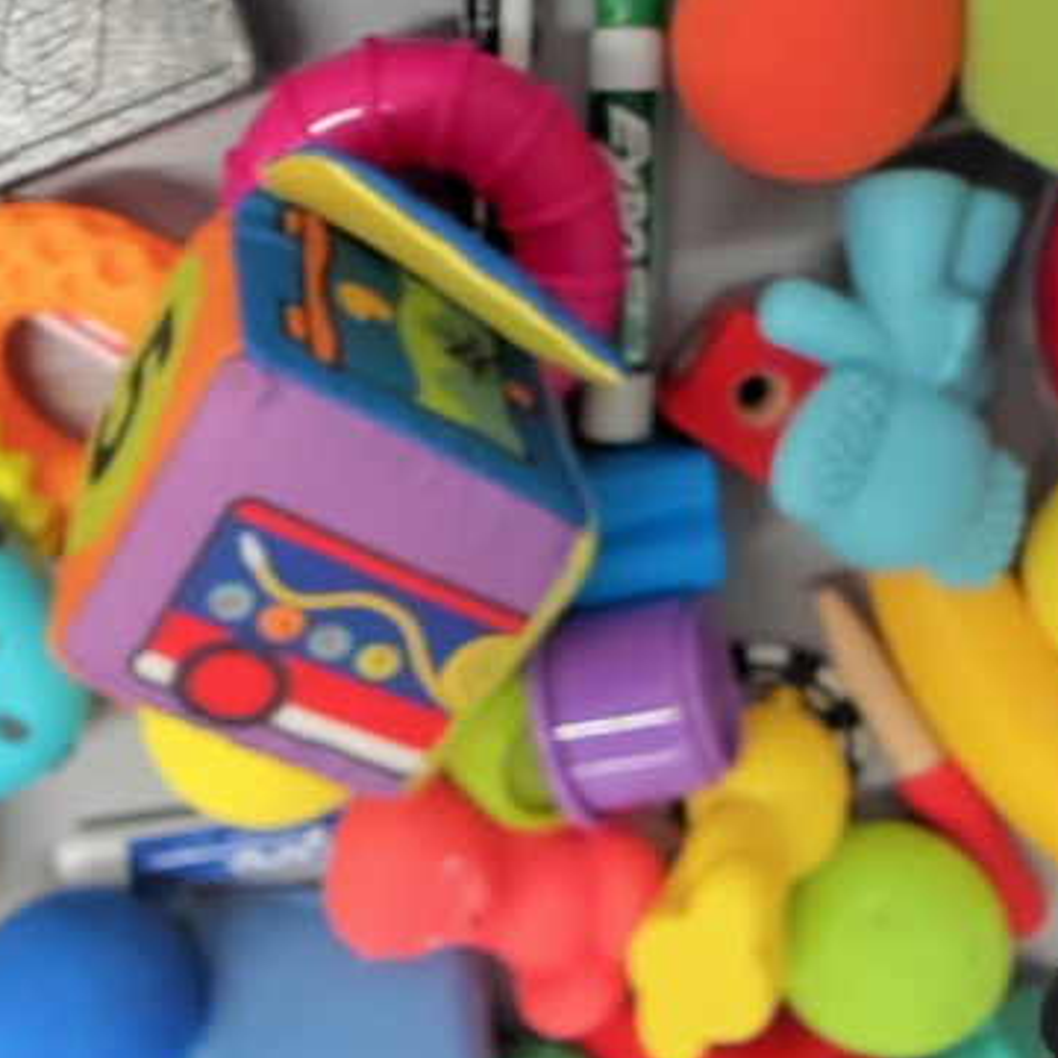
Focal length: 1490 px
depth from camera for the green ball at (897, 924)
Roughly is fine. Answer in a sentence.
That's 37 cm.
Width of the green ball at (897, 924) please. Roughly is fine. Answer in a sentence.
I'd put it at 6 cm.
